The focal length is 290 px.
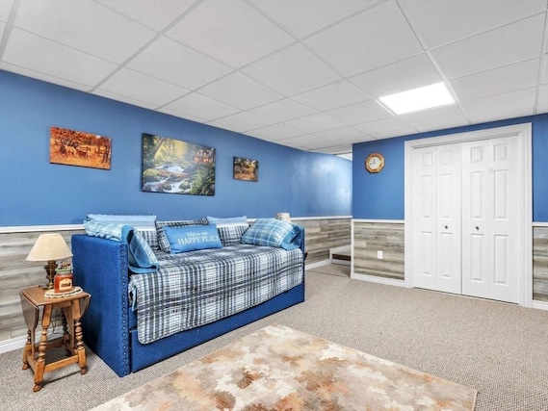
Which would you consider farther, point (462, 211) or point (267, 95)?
point (462, 211)

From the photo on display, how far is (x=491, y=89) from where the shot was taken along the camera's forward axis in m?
2.64

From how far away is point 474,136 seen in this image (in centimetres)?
381

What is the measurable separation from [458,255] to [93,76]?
4.76 m

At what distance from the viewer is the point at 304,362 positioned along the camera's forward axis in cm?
209

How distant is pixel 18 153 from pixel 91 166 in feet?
1.80

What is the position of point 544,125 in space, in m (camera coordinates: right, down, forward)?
(3.26, -0.96, 3.34)

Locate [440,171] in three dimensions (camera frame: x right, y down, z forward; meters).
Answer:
(2.46, -0.50, 4.15)

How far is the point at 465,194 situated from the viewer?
3.92m

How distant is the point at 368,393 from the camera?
173 cm

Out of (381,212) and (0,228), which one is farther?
(381,212)

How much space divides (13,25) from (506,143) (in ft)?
16.4

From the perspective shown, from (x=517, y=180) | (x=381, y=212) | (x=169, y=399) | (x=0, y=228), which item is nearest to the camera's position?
(x=169, y=399)

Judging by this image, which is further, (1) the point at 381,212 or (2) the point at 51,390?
(1) the point at 381,212

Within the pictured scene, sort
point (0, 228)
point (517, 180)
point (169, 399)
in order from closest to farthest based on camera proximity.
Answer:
point (169, 399)
point (0, 228)
point (517, 180)

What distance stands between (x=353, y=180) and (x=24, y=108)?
4.33 metres

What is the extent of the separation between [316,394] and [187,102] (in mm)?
2940

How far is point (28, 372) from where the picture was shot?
214cm

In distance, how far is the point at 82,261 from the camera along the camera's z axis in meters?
2.52

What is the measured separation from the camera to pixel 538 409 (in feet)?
5.33

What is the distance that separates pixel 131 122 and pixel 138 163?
1.47 feet

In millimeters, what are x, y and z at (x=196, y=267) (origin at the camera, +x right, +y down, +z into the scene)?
(-643, 518, 2456)

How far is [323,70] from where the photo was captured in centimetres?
238
